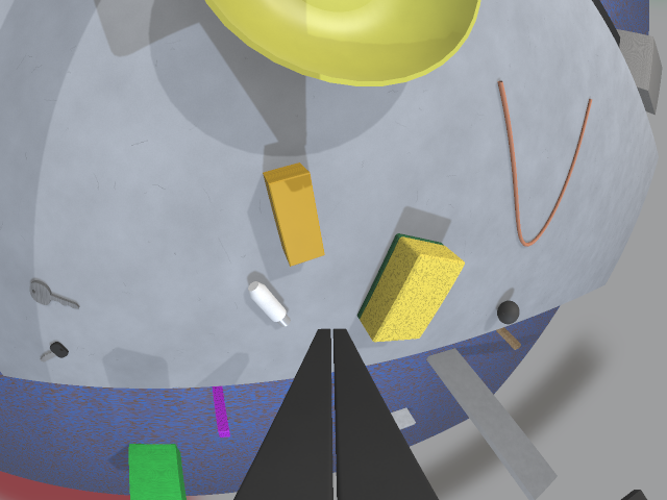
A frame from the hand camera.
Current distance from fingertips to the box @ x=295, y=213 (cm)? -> 8.3 centimeters
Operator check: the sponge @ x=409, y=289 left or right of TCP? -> Right
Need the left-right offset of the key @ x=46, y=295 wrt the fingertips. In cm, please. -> 24.3 centimeters left
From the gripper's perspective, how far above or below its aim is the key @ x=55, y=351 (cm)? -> 6.8 centimeters down
